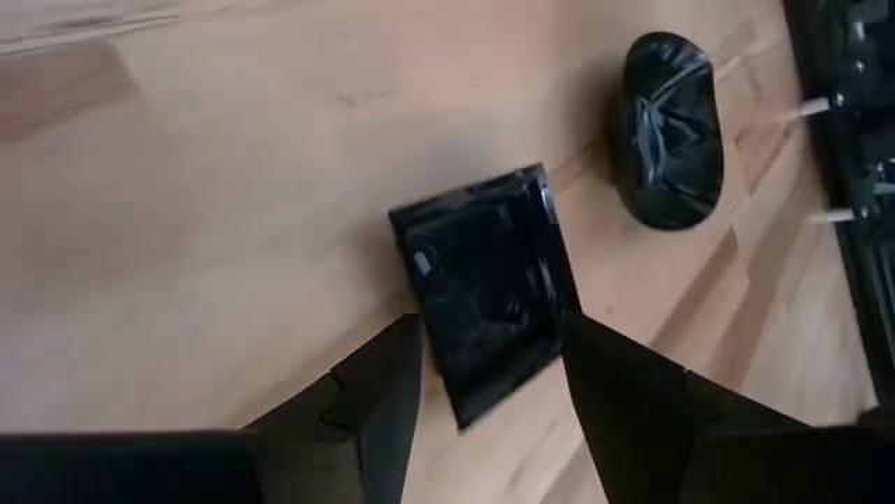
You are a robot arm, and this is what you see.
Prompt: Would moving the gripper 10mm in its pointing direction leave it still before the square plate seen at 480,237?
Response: yep

